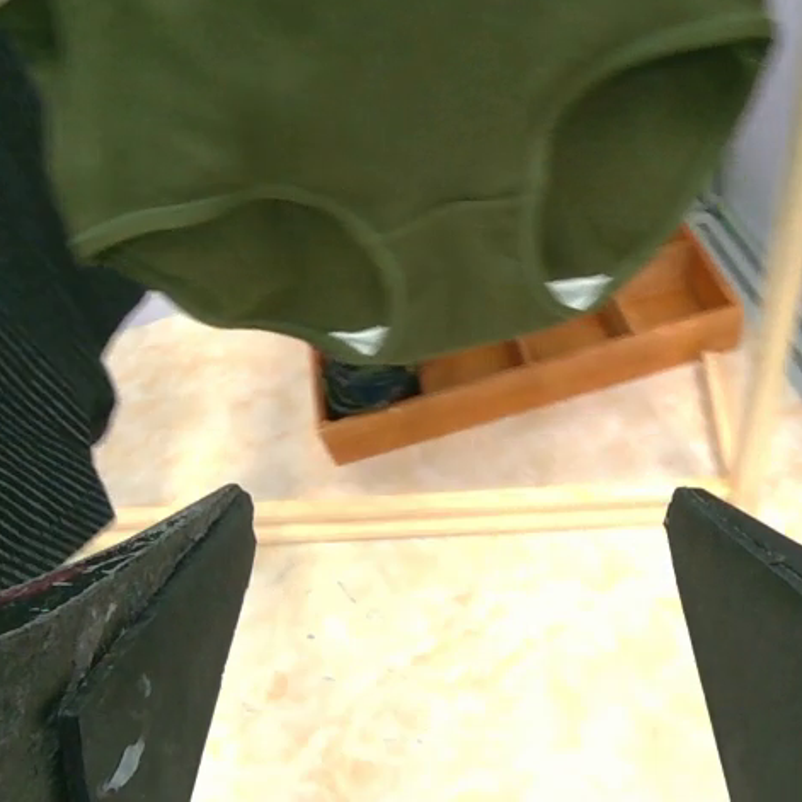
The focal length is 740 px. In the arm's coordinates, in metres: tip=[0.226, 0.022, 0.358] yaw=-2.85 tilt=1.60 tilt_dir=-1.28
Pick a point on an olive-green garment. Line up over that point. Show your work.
Olive-green garment: at (351, 155)
Spot straight below the gripper: below the image
Offset right in the image ≈ -0.047 m
Offset up in the image ≈ 0.162 m
Image right, in the arm's axes = (cos(yaw), sin(yaw)) = (cos(-2.85), sin(-2.85)) = (-0.958, -0.287)
Image up, in the arm's axes = (-sin(yaw), cos(yaw)) = (0.287, -0.958)
Move = offset right · image right + offset up · image up = -0.047 · (-0.958, -0.287) + 0.162 · (0.287, -0.958) = (0.092, -0.142) m
Goal = tip + move = (0.226, 0.022) + (0.092, -0.142) = (0.318, -0.120) m
Length of the move = √(0.092² + (-0.142)²) = 0.169 m
Lined up before the move (within 0.02 m)? 0.169 ≥ 0.02, so no
